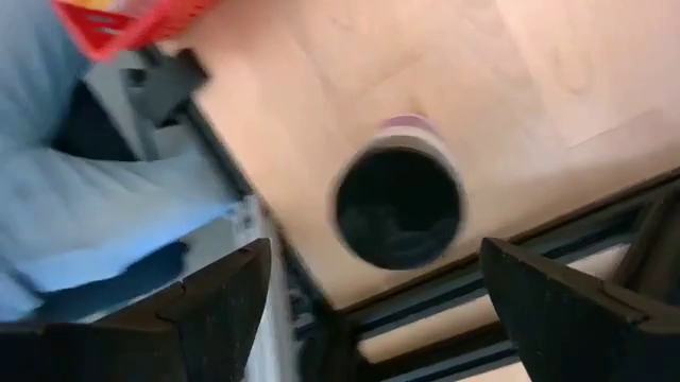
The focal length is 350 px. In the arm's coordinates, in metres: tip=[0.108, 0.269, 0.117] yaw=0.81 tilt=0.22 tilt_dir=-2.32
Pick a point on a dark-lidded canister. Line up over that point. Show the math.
Dark-lidded canister: at (398, 207)
Where the gripper would land: (380, 230)
Error right in the image ~ 0.006 m
Error up in the image ~ 0.008 m
Image right, in the arm's axes = (cos(yaw), sin(yaw)) = (cos(0.81), sin(0.81)) = (0.689, 0.724)
Image up, in the arm's axes = (-sin(yaw), cos(yaw)) = (-0.724, 0.689)
Move = error right * image right + error up * image up = 0.006 * (0.689, 0.724) + 0.008 * (-0.724, 0.689) = (-0.002, 0.010) m
Target = tip + move = (0.108, 0.269) + (-0.002, 0.010) = (0.106, 0.279) m
Distance to move = sqrt((-0.002)**2 + 0.010**2) = 0.010 m
Lined up before the move (within 0.02 m)? 0.010 < 0.02, so yes
